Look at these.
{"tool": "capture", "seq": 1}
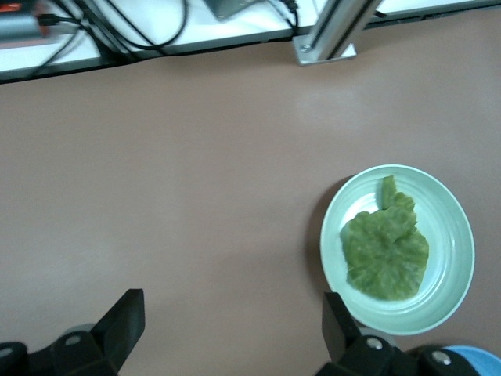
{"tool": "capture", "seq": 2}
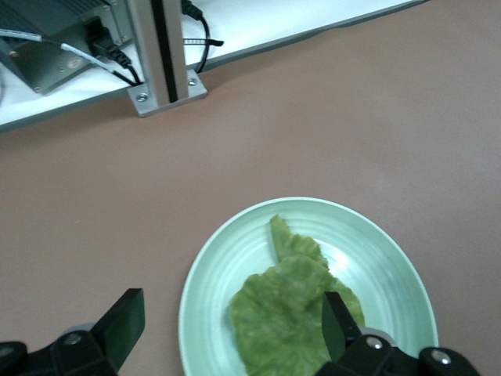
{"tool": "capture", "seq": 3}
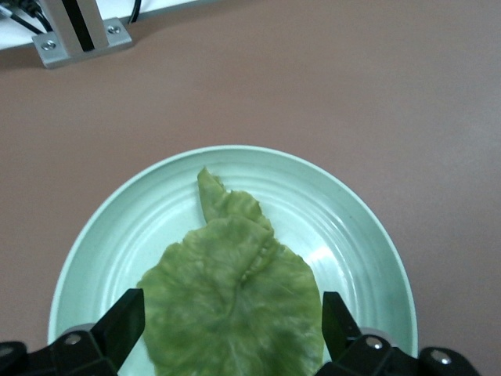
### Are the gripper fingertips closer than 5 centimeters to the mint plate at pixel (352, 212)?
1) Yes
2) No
2

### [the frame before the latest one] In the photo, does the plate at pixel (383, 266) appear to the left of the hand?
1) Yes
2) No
2

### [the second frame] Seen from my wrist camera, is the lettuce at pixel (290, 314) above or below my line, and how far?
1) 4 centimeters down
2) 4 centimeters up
1

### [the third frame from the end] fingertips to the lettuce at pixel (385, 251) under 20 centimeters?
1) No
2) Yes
1

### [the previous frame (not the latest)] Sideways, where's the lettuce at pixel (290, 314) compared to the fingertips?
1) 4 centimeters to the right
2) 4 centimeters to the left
1

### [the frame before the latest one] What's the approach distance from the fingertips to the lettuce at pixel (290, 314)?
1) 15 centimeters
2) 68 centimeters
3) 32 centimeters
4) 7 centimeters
4

